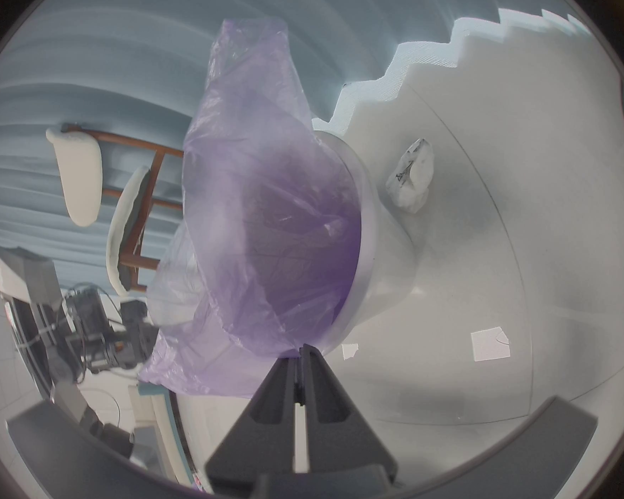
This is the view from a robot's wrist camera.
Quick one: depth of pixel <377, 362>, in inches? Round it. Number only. 11
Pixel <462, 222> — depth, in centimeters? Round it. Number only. 24
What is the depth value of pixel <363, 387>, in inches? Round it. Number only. 12
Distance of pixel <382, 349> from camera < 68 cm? Yes
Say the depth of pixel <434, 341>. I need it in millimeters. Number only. 234
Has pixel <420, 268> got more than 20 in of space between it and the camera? No
